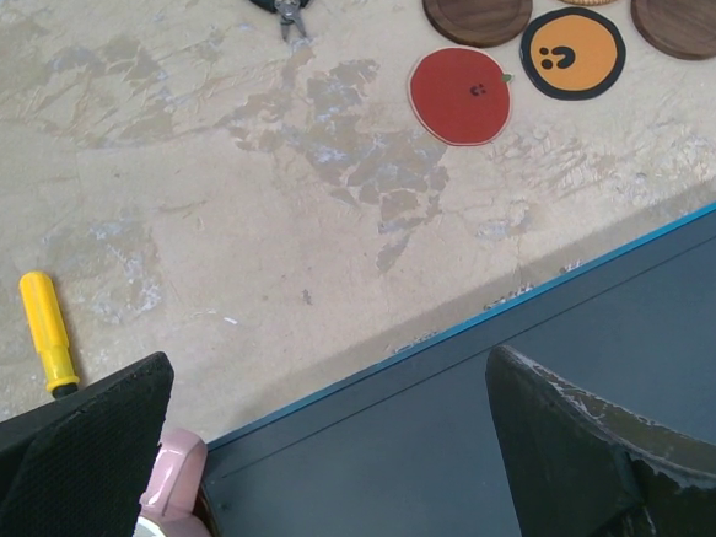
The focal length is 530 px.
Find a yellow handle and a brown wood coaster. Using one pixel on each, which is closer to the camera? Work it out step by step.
Yellow handle: at (36, 283), depth ~ 34.2 cm
Brown wood coaster: at (477, 0), depth ~ 42.9 cm
Depths: 34.2 < 42.9
Answer: yellow handle
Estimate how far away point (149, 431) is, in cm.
12.9
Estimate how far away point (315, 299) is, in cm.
36.0
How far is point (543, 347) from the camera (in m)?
0.312
